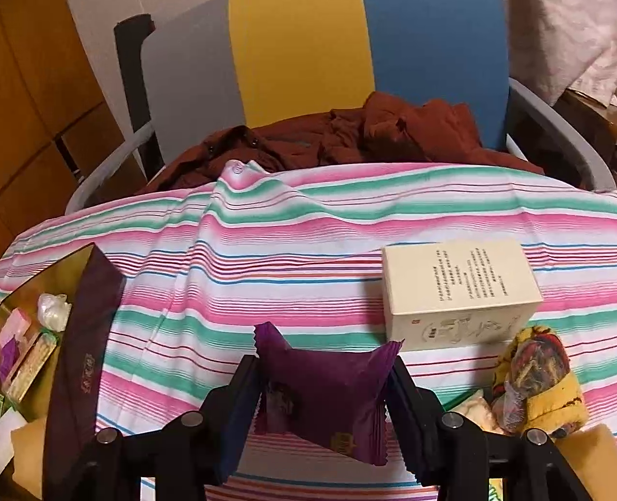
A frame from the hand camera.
Query: Of the point at (464, 70) and the point at (430, 282), is the latter farther from the camera? Format: JSON
Result: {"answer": false}
Query: Please tell me the depth of the point at (449, 320) as seen from the camera. [inches] Format: JSON
Result: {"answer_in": 6.0}
Query: does the point at (380, 480) sit further than 10 in away from the lens
Format: JSON
Result: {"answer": false}
Query: From where this photo was taken, how far away is the point at (498, 331) (inches)? Format: JSON
Result: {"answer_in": 6.2}
Query: Estimate the distance that separates the point at (449, 320) and the point at (498, 331). [inches] Format: JSON
Result: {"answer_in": 1.8}
Query: How far would I have to move to get from the point at (464, 70) to the point at (380, 480) in a straight line (inches)? Format: JSON
Result: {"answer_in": 33.3}
